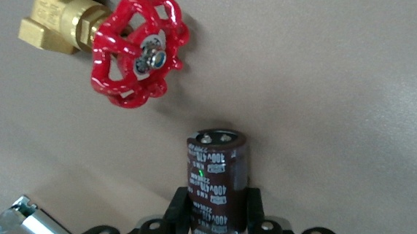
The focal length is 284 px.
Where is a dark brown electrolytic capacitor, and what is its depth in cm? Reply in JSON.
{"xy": [216, 171], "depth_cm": 13.4}
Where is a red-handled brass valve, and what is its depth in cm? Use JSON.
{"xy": [137, 50], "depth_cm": 10.4}
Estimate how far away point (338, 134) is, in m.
0.152
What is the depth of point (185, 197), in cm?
14.8
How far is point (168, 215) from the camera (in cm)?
13.0
